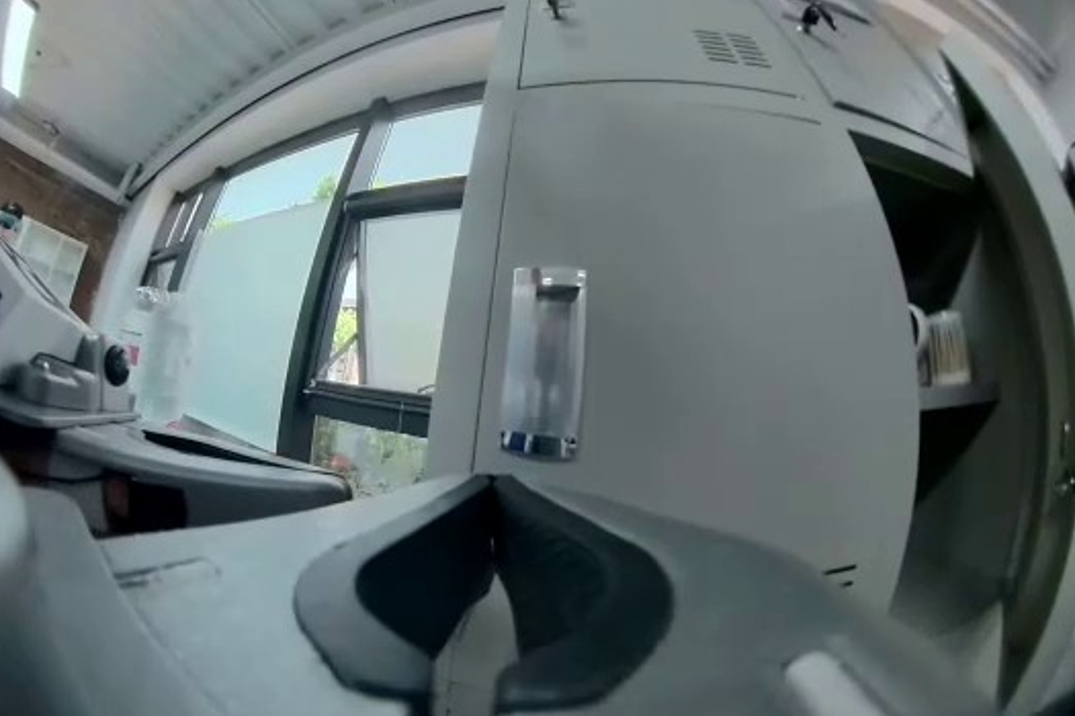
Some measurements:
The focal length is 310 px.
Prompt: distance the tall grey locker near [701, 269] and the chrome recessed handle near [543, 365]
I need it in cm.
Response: Approximately 10.8 centimeters.

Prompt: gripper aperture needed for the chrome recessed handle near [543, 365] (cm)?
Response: Approximately 4.2 centimeters.

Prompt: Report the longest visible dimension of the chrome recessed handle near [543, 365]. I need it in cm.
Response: Approximately 10.8 centimeters.

